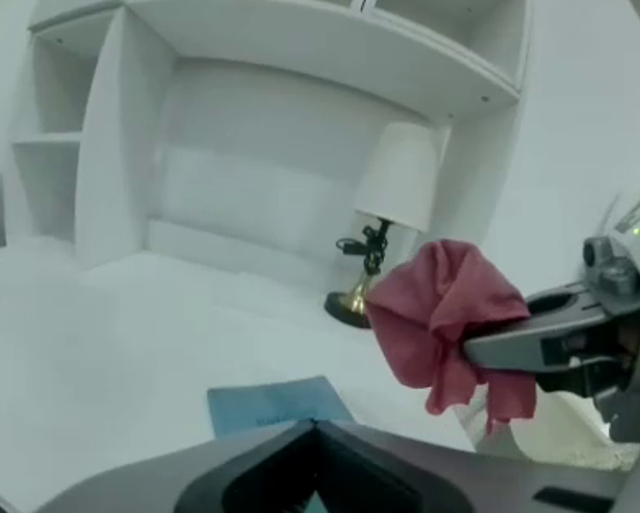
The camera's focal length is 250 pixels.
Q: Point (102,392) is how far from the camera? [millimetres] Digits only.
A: 173
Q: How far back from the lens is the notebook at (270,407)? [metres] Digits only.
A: 0.227
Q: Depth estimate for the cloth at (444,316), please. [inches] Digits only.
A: 5.8
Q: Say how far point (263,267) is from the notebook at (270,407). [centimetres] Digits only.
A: 42.9
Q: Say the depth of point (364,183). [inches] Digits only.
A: 17.6
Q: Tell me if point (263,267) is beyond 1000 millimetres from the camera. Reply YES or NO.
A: NO
